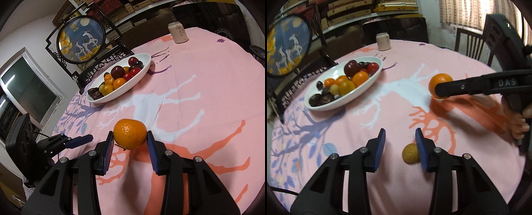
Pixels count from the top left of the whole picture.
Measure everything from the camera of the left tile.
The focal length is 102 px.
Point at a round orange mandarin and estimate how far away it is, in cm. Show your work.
Pixel: (130, 133)
Opposite edges: (113, 134), (147, 133)
Size in the image = √((147 - 113)² + (134 - 133)²) = 34 px
Actual size ≈ 3.9 cm
Depth = focal length · actual size / size in the image = 102 · 3.9 / 34 = 11.7 cm
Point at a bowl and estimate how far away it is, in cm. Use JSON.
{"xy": [145, 66], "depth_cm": 23.9}
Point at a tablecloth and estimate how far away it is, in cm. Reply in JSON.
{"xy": [207, 69], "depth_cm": 15.8}
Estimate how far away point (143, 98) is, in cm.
22.0
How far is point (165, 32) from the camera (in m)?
0.851
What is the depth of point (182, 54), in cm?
24.8
